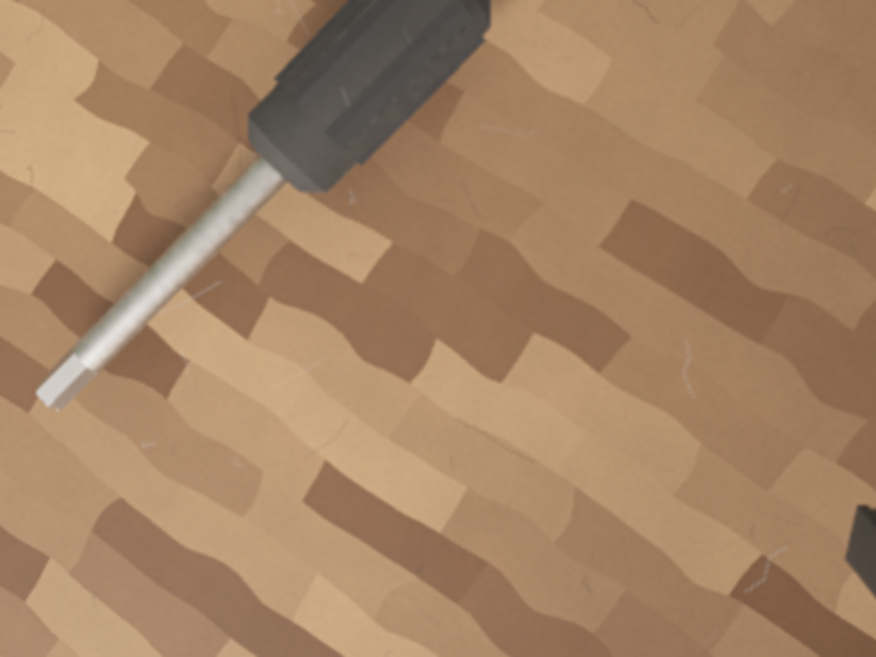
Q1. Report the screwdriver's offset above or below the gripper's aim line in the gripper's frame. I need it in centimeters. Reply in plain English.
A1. Seen from the wrist camera, the screwdriver sits off the gripper axis vertically, at 3.3 centimeters up.

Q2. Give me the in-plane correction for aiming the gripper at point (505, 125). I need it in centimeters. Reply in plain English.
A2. The sideways and vertical offset from the gripper's axis to point (505, 125) is 2.4 centimeters right and 3.0 centimeters up.

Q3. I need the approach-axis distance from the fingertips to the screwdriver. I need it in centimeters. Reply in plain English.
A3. In the gripper's forward direction, the gap from the tips to the screwdriver measures 5.6 centimeters.

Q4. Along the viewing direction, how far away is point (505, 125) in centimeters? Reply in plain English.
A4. The distance between the lens and point (505, 125) is 15.9 centimeters.

